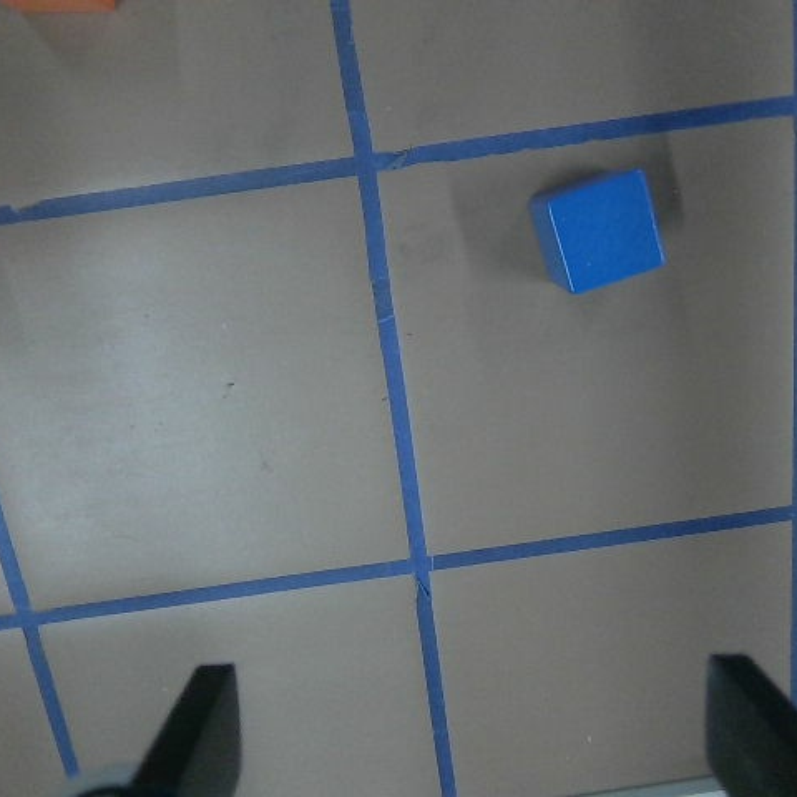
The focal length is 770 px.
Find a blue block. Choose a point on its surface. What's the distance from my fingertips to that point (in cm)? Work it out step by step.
Where the fingertips would meet: at (468, 682), depth ≈ 16.0 cm
Blue block: at (596, 228), depth ≈ 37.7 cm
Ahead = object depth − fingertip depth = 37.7 − 16.0 = 21.7 cm
Right of the fingertips ≈ 7.8 cm
Down from the fingertips ≈ -14.1 cm
Total distance = √(ahead² + right² + down²) = √(21.7² + 7.8² + (-14.1)²) = 27.0 cm
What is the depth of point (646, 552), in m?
0.48
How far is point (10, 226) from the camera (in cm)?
41.4
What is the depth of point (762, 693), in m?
0.13
